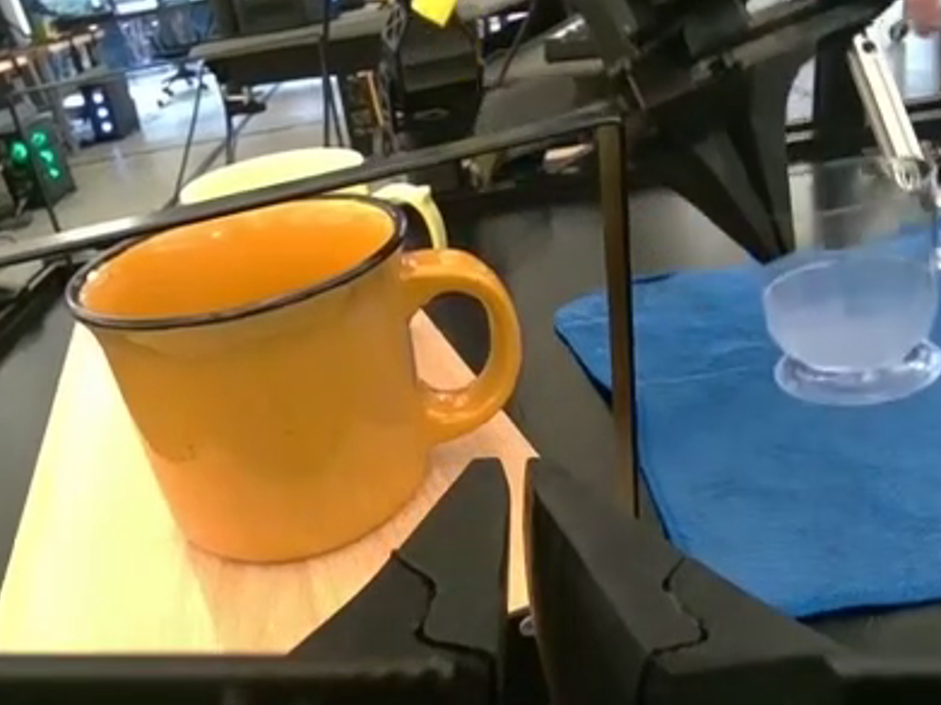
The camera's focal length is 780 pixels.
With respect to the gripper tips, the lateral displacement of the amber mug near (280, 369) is 6 centimetres left.
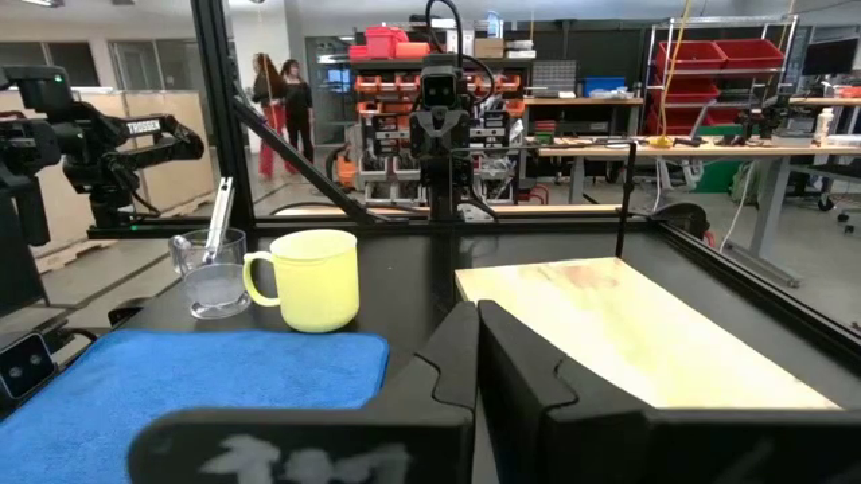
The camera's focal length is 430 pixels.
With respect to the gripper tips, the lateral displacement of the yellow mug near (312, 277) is 13 centimetres left.
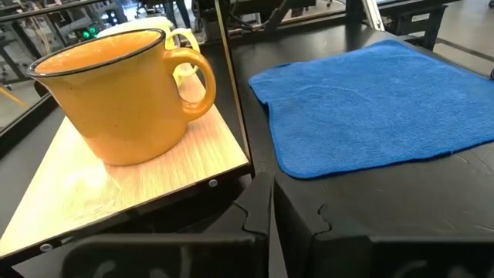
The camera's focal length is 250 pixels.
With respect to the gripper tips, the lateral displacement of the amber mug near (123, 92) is 11 centimetres left.
